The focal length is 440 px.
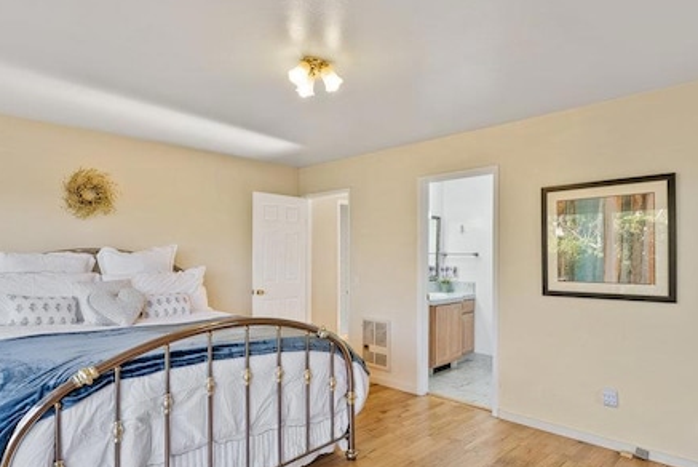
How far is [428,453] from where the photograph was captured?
2.95m

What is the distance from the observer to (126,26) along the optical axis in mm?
2197

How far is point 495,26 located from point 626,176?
163 cm

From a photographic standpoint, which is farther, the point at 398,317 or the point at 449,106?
the point at 398,317

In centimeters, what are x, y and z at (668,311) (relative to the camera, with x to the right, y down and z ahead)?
(211, 52, 285)

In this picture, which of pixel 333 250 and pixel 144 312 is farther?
pixel 333 250

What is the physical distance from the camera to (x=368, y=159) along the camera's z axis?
4.78m

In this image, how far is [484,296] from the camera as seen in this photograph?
5668mm

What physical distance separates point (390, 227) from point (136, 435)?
3.14 metres

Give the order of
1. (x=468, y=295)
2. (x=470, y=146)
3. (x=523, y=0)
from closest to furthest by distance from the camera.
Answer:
(x=523, y=0)
(x=470, y=146)
(x=468, y=295)

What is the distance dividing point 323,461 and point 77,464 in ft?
5.12

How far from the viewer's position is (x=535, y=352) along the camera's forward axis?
11.3ft

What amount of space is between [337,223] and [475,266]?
6.75ft

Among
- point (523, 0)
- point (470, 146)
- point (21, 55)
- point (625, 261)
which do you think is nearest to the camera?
point (523, 0)

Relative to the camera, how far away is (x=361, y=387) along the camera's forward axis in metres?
2.99

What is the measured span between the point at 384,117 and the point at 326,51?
1.21m

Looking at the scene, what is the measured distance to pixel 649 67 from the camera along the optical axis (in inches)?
104

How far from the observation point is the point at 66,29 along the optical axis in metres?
2.22

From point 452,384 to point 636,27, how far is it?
3.56m

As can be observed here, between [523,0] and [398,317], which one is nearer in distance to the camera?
[523,0]

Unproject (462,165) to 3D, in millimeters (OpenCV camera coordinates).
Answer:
(1032, -610, 4000)

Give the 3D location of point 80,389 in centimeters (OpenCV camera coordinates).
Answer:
(-111, 64, 177)

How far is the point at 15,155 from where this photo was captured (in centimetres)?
354
